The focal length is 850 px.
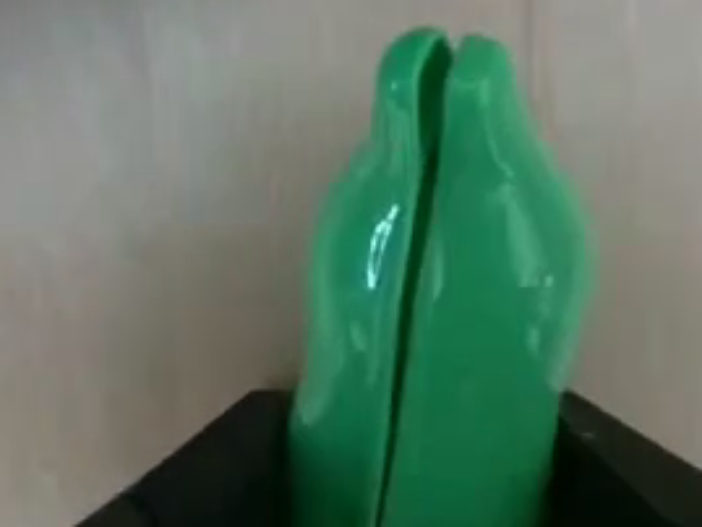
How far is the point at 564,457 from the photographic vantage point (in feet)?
0.277

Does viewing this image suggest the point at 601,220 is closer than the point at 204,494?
No

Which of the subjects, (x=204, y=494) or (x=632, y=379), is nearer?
(x=204, y=494)

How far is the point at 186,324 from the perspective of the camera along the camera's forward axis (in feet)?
0.321

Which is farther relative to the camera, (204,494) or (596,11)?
(596,11)

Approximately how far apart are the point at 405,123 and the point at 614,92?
0.028 m

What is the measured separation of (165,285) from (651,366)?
0.057 metres

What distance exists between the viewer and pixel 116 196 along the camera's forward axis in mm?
96

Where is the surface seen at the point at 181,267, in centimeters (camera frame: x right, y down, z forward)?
(-2.0, 0.1, 9.7)

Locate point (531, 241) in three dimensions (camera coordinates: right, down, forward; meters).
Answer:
(0.017, -0.002, 0.081)

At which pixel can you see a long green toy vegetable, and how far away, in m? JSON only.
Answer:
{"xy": [434, 277], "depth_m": 0.080}

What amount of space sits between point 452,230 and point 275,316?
2.7 cm

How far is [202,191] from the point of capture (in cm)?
9.6

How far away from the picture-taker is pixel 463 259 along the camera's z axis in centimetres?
8.0

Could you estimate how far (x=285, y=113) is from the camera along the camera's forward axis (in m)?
0.095

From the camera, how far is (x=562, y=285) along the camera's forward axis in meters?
0.082

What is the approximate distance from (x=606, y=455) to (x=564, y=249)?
2.0 centimetres

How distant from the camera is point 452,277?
0.264 feet
